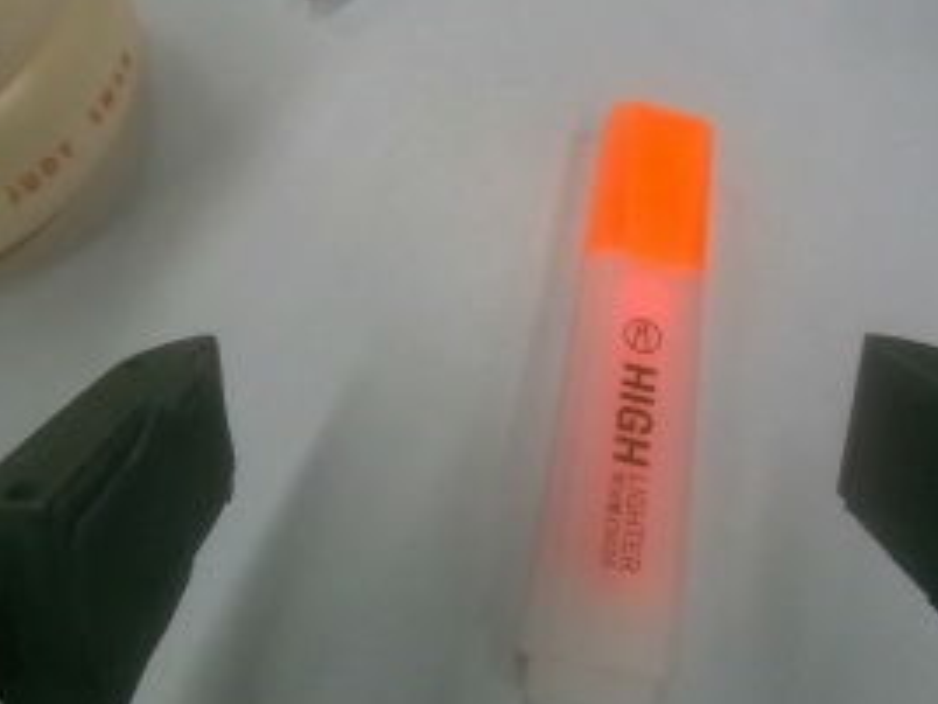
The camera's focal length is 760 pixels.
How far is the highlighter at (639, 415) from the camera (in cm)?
13.7
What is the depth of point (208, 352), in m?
0.09
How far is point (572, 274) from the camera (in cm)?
16.1
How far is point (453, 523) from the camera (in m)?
0.14
